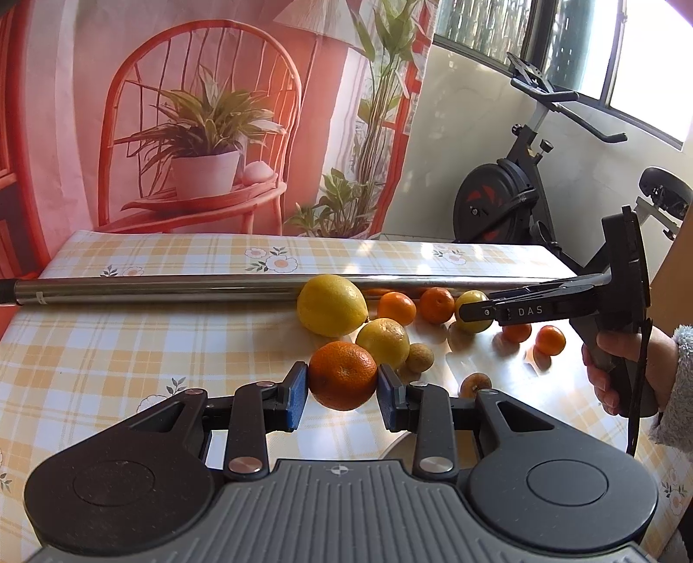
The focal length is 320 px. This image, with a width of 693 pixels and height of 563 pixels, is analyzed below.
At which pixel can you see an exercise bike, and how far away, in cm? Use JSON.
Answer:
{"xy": [520, 195], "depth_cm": 105.8}

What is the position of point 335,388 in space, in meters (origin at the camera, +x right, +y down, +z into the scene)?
(-0.002, 0.042, 0.139)

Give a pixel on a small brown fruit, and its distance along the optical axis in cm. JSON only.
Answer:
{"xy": [419, 357], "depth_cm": 27.1}

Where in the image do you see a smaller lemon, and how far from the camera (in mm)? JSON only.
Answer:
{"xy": [383, 343], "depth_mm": 255}

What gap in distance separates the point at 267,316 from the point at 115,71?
42.5 centimetres

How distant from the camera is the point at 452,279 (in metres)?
0.371

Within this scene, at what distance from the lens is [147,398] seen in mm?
206

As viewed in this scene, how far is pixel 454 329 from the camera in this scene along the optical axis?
1.121 ft

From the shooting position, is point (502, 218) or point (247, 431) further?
point (502, 218)

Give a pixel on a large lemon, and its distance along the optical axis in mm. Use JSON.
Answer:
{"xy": [331, 305], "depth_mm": 271}

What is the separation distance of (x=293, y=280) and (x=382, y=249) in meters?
0.192

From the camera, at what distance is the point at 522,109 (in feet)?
4.153

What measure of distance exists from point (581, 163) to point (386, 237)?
1.036 m

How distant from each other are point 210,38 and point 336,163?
1.570 ft

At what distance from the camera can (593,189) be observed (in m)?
0.998

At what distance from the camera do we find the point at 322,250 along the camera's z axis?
0.429 meters

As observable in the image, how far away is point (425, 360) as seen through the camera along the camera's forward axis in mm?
272

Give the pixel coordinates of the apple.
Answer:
(472,296)

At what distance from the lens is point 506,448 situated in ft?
0.200

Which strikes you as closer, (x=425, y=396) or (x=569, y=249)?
(x=425, y=396)

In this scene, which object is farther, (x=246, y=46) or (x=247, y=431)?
(x=246, y=46)

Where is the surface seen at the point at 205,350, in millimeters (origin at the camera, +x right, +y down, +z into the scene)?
(-115, 48, 258)
